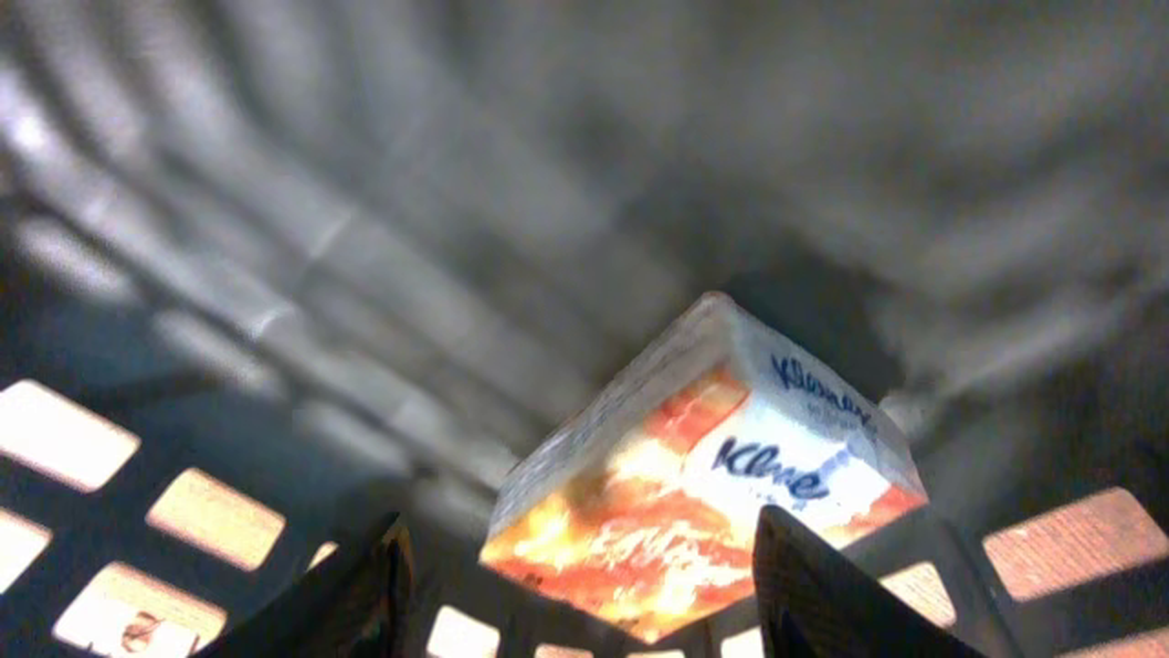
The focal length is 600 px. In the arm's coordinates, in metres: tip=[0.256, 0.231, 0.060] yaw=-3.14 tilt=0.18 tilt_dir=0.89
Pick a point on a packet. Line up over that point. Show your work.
Packet: pixel (727, 430)
Where the gripper would land: (591, 466)
Offset right in the picture ≈ 0.022 m
Offset up in the picture ≈ 0.015 m
Picture right, in the arm's axes = (cos(yaw), sin(yaw)) = (cos(-3.14), sin(-3.14)) = (-1.000, -0.002)
Picture up, in the arm's axes = (-sin(yaw), cos(yaw)) = (0.002, -1.000)
Move = offset right * picture right + offset up * picture up = 0.022 * (-1.000, -0.002) + 0.015 * (0.002, -1.000) = (-0.022, -0.015) m
Target = tip + move = (0.256, 0.231) + (-0.022, -0.015) = (0.234, 0.216) m
Distance to move = sqrt((-0.022)^2 + (-0.015)^2) = 0.027 m
Lined up before the move (within 0.02 m)? 0.027 >= 0.02, so no
